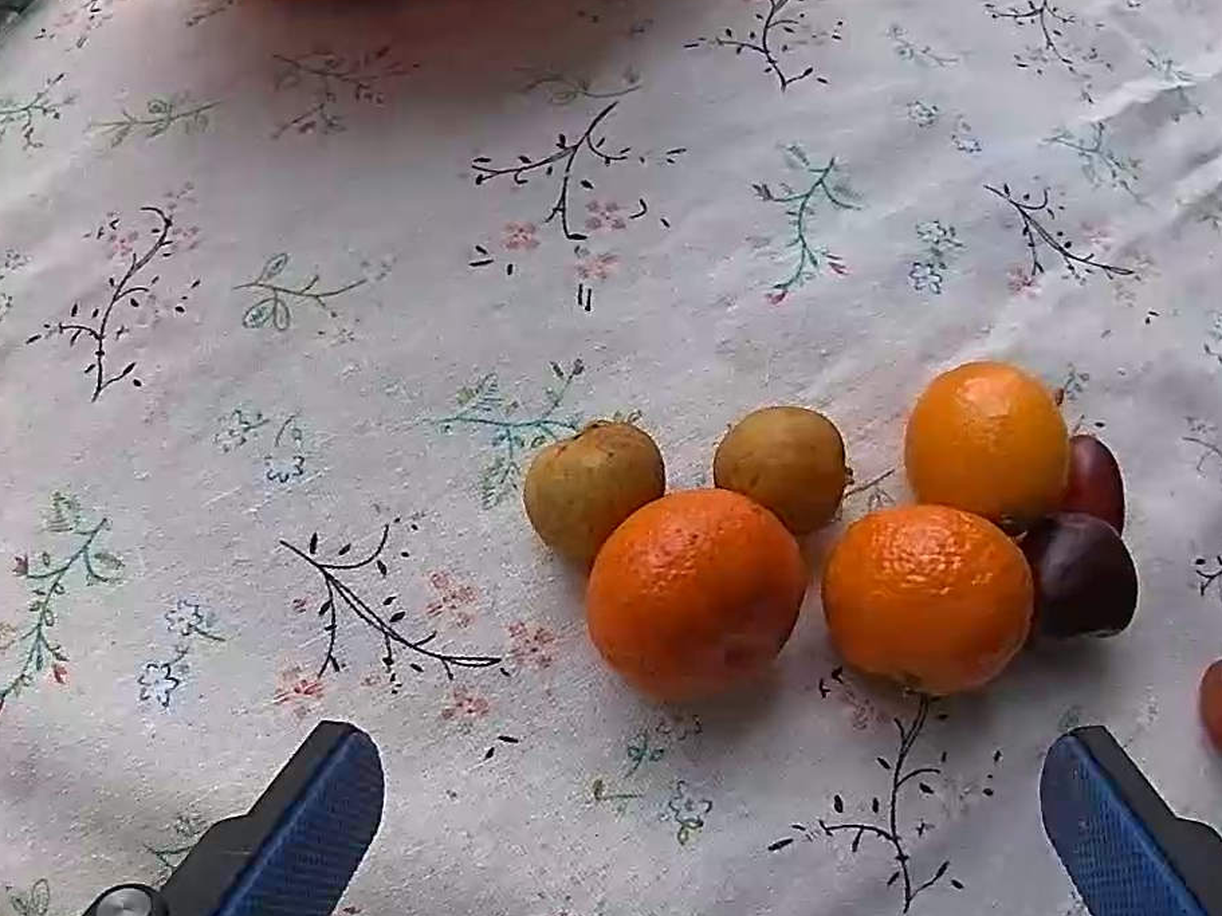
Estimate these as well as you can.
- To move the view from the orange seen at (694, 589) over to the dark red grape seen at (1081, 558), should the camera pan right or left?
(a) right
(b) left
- a
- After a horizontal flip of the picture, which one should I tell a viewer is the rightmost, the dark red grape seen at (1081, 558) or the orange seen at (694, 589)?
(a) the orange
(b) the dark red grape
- a
